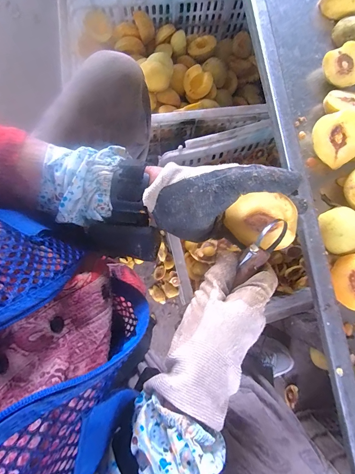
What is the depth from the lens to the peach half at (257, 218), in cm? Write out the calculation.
Edges: (223, 221), (297, 221)
Physical span parallel to the image plane ≈ 7.8 cm
Span in pixels = 297 - 223 = 74 px
Focal length ≈ 270 px
Distance from the camera = focal length × physical span / span in pixels = 270 × 7.8 / 74 = 28.5 cm
